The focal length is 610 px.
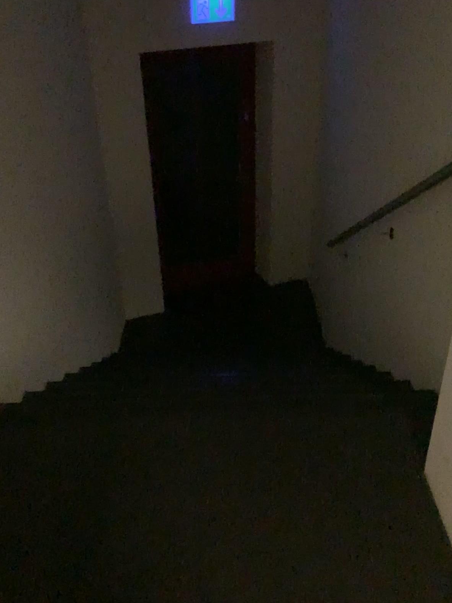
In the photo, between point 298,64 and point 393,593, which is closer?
point 393,593

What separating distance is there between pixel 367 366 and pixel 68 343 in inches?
62.4

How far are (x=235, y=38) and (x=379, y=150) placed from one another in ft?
6.63

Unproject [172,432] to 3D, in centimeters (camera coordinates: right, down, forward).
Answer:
(-17, 41, 193)

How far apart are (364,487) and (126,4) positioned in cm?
355

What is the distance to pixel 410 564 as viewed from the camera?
1486mm

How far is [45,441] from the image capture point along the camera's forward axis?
1.91 metres

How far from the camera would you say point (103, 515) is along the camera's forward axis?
1.64 metres

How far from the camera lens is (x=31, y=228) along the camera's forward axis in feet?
8.96

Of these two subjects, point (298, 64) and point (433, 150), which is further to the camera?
point (298, 64)

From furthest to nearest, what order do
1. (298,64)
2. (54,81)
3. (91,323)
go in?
(298,64), (91,323), (54,81)

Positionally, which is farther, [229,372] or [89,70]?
[89,70]

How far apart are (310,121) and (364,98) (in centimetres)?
176

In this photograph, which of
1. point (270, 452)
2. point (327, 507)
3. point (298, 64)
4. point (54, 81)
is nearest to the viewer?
point (327, 507)

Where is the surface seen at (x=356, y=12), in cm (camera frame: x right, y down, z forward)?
(71, -158, 332)

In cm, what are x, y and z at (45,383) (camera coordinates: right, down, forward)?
(-83, 38, 281)

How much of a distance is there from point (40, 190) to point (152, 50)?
1.84 meters

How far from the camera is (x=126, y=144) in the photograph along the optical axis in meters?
4.50

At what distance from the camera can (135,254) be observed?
16.4ft

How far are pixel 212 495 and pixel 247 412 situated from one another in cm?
43

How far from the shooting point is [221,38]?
438cm

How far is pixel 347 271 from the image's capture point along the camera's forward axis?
12.3ft

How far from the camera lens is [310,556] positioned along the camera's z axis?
59.7 inches
